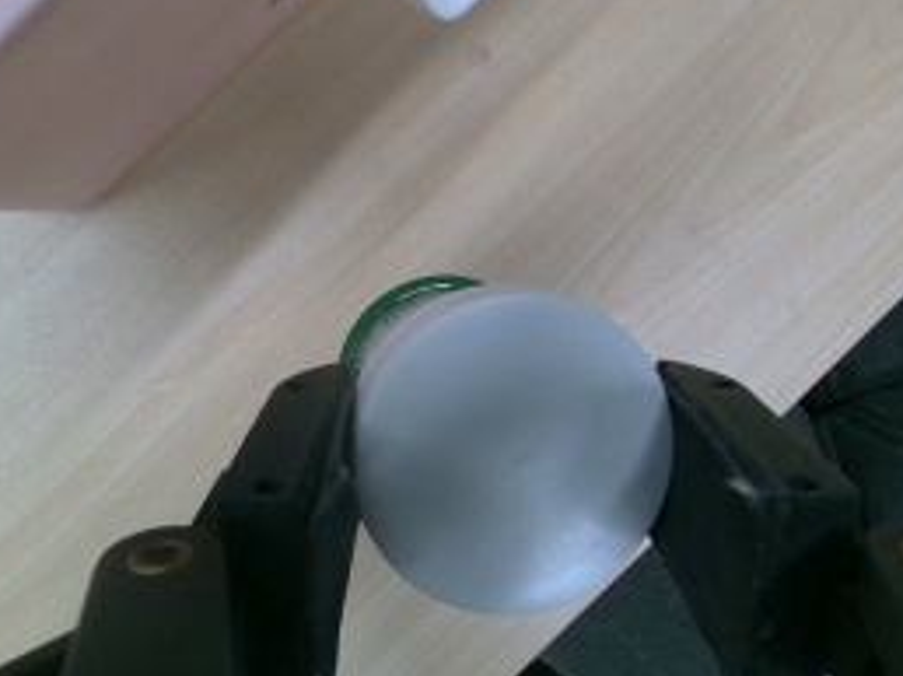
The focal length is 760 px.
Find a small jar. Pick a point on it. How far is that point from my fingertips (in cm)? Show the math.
Where the fingertips would meet: at (495, 425), depth ≈ 11.4 cm
Small jar: at (512, 446), depth ≈ 9.3 cm
Forward = object depth − fingertip depth = 9.3 − 11.4 = -2.1 cm
Right of the fingertips ≈ 0.0 cm
Down from the fingertips ≈ 0.1 cm
Distance = √(forward² + right² + down²) = √((-2.1)² + 0.0² + 0.1²) = 2.1 cm
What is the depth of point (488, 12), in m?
0.21
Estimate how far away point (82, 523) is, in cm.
21.5
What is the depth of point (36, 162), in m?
0.12
